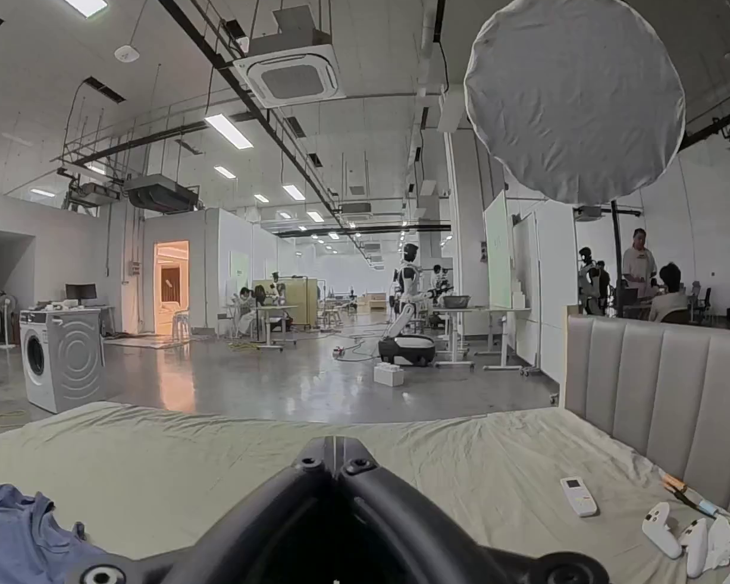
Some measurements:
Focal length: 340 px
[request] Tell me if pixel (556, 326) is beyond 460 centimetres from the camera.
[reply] no
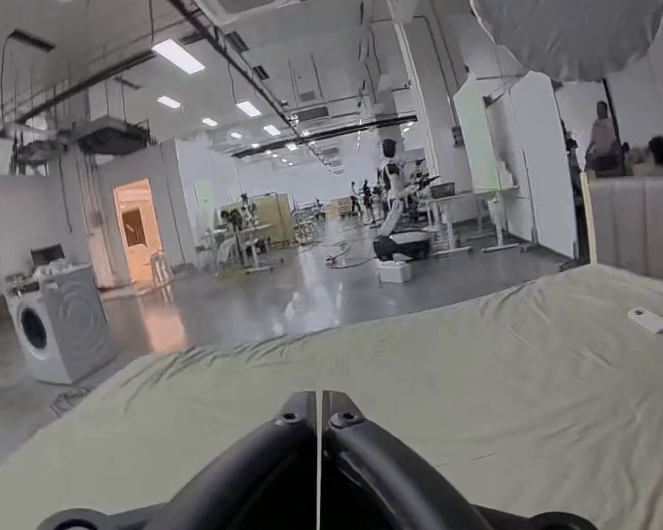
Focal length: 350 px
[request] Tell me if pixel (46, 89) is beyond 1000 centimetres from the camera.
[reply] no
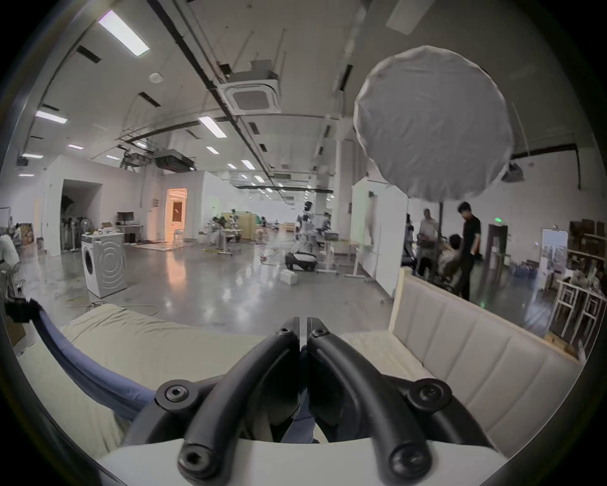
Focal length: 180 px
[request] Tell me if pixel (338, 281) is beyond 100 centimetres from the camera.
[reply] yes
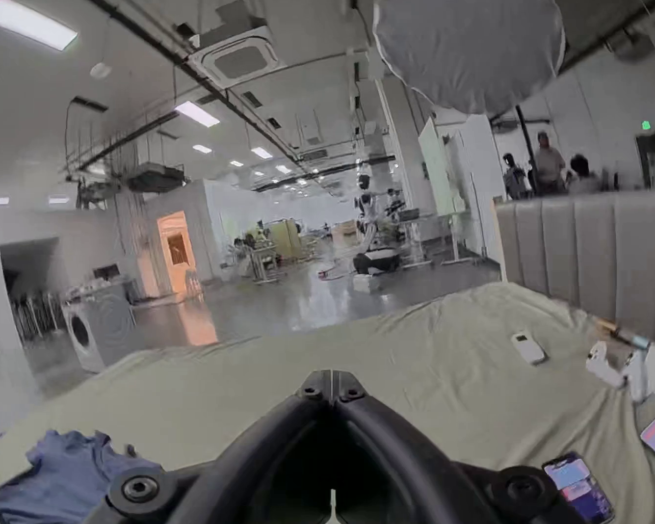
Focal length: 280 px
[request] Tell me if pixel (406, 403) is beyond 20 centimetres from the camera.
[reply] yes
